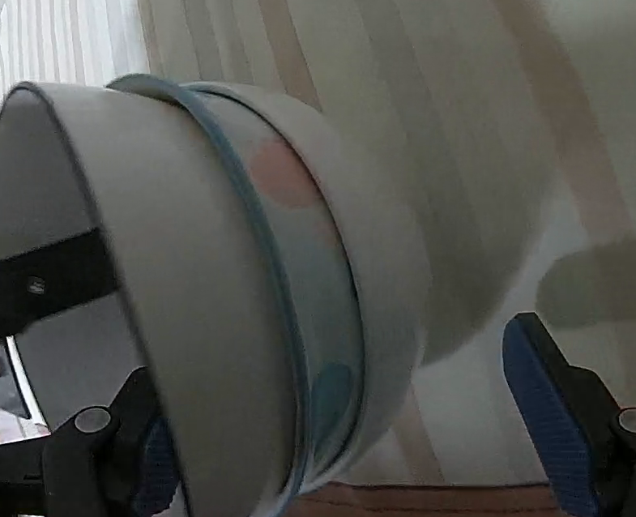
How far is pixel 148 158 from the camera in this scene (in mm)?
82

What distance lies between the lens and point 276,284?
0.297 feet

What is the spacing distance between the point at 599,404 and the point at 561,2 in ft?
0.32

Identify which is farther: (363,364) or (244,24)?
(244,24)

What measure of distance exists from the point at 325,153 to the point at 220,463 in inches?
2.61

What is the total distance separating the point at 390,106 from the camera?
145mm

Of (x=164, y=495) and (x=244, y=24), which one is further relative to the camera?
(x=244, y=24)

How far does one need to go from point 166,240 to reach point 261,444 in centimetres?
4.2

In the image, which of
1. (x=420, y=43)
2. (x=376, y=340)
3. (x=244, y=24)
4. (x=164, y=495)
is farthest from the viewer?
(x=244, y=24)

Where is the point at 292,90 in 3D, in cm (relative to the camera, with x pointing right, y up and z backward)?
(-1.0, 5.9, -16.9)

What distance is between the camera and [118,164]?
77 mm

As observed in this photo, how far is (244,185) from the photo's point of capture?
0.297 feet

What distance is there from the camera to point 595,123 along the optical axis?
0.349 ft

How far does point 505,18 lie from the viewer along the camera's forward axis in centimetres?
11.5

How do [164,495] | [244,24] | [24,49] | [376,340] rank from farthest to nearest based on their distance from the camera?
1. [24,49]
2. [244,24]
3. [376,340]
4. [164,495]

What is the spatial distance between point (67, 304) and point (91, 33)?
228 millimetres

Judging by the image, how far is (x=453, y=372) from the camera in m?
0.15

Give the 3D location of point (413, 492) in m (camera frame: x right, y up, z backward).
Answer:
(0.033, -0.089, -0.171)

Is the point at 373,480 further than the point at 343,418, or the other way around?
the point at 373,480

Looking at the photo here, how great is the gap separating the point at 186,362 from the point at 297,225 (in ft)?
0.11

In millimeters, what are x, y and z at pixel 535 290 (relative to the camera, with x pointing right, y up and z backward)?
(58, -10, -127)

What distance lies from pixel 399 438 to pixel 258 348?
0.339ft

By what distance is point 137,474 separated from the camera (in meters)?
0.07
